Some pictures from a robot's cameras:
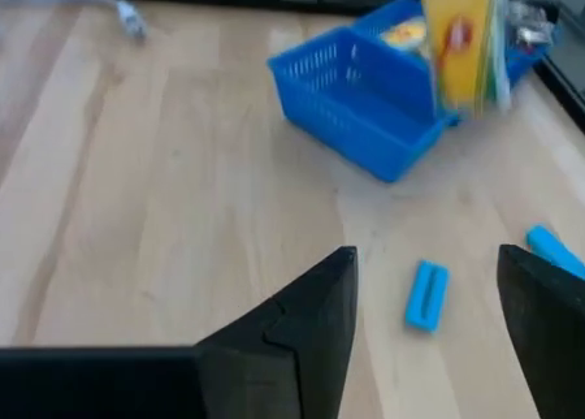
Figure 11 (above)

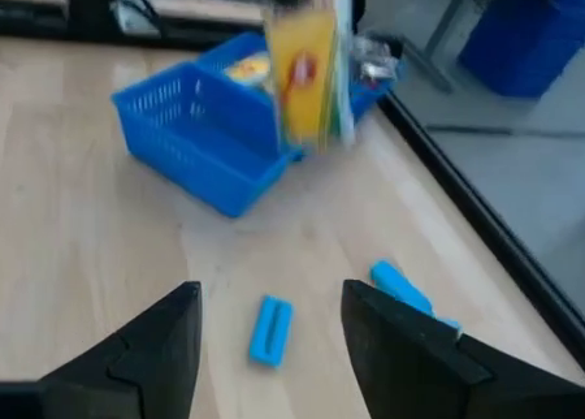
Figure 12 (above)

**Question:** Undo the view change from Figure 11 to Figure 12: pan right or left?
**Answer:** Left

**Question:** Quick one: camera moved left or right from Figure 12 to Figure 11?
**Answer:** Left

